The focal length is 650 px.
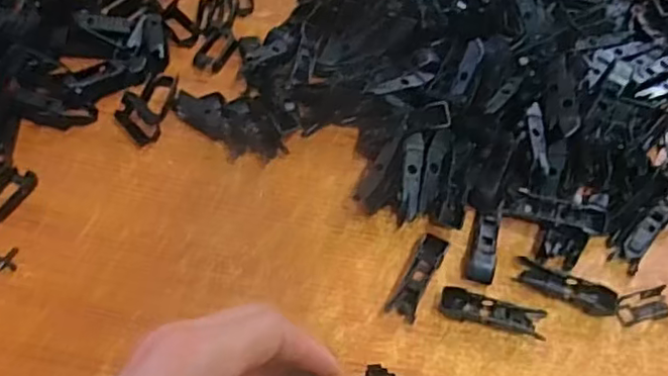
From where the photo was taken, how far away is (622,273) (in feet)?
1.488

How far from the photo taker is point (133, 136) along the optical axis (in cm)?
50.2

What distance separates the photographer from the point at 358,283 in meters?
0.439

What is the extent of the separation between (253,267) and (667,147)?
346mm

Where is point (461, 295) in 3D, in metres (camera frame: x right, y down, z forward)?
(0.084, 0.071, 0.426)

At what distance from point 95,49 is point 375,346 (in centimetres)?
35.8

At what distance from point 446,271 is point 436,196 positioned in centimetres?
5.3

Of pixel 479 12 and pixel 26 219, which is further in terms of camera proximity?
pixel 479 12

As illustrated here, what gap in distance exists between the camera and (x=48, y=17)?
56.1 cm

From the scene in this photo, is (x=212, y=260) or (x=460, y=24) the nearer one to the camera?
(x=212, y=260)

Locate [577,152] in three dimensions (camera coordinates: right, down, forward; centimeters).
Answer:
(18.1, -2.7, 48.2)

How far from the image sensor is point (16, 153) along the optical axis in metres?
0.485

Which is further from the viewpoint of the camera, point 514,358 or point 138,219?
point 138,219

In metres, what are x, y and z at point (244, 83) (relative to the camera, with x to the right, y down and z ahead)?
(-0.076, -0.088, 0.548)

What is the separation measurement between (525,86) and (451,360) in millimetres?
227

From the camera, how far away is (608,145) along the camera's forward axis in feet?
1.588

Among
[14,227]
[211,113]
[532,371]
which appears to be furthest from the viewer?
[211,113]

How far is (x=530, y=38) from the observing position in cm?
54.0

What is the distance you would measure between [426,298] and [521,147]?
139 millimetres

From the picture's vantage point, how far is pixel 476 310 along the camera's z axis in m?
0.424

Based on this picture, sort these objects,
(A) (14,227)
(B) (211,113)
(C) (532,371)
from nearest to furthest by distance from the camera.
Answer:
(C) (532,371) → (A) (14,227) → (B) (211,113)

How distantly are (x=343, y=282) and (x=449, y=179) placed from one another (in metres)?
0.107

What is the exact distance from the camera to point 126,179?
479 mm
